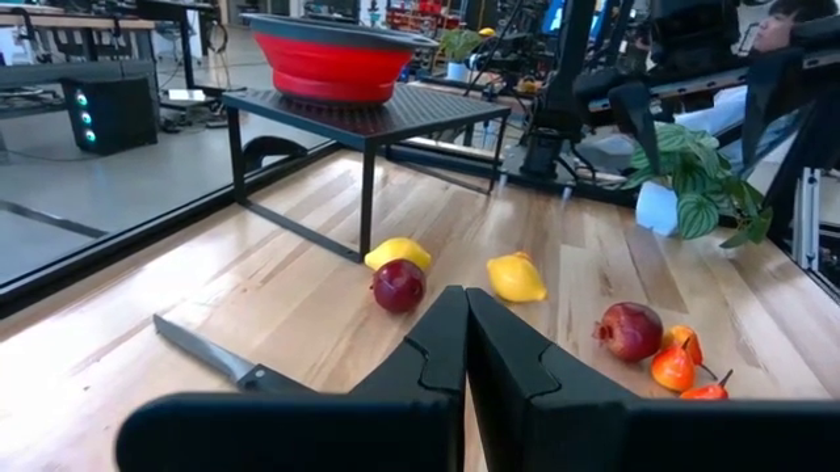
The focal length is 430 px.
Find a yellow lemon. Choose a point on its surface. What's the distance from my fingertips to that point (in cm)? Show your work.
Where the fingertips would meet: pixel (462, 314), depth ≈ 11.0 cm
Yellow lemon: pixel (400, 248), depth ≈ 42.3 cm
Ahead = object depth − fingertip depth = 42.3 − 11.0 = 31.3 cm
Right of the fingertips ≈ -3.2 cm
Down from the fingertips ≈ -1.0 cm
Distance = √(ahead² + right² + down²) = √(31.3² + (-3.2)² + (-1.0)²) = 31.5 cm
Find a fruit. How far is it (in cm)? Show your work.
Location: (628, 328)
Edges: (614, 353), (649, 308)
Apparent size = √((649 − 614)² + (353 − 308)²) = 57 px
Actual size ≈ 4.8 cm
Depth = focal length × actual size / apparent size = 430 × 4.8 / 57 = 36.2 cm
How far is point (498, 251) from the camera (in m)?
0.520
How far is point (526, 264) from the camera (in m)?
0.423
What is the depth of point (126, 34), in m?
3.365
